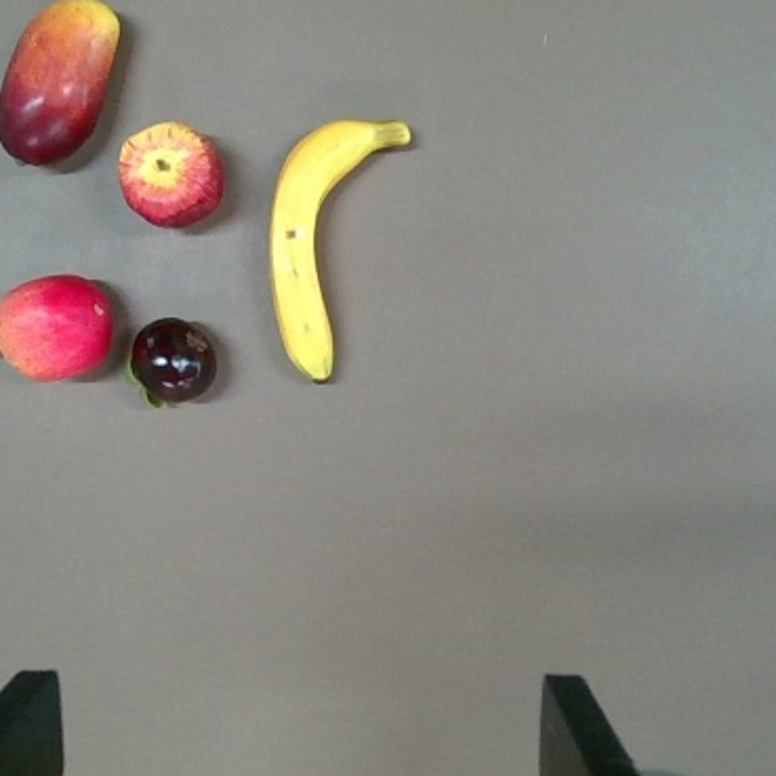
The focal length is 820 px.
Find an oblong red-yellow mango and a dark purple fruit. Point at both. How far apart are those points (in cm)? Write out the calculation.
Oblong red-yellow mango: pixel (57, 74), depth ≈ 54.5 cm
Dark purple fruit: pixel (173, 362), depth ≈ 56.4 cm
Offset in the image plane ≈ 20.7 cm
Depth offset = 56.4 - 54.5 = 1.9 cm
Straight-line distance = sqrt(offset in the image plane^2 + depth offset^2) = sqrt(20.7^2 + 1.9^2) = 20.8 cm
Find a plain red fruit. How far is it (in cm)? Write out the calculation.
Location: (53, 335)
Edge pixels: (51, 276), (51, 379)
Apparent size = 379 - 276 = 103 px
True size ≈ 7.1 cm
Depth = focal length * true size / apparent size = 820 * 7.1 / 103 = 56.5 cm
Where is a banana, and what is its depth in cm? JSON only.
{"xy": [337, 146], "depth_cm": 56.1}
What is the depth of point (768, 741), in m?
0.630
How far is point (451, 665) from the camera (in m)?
0.633
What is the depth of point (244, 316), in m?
0.610
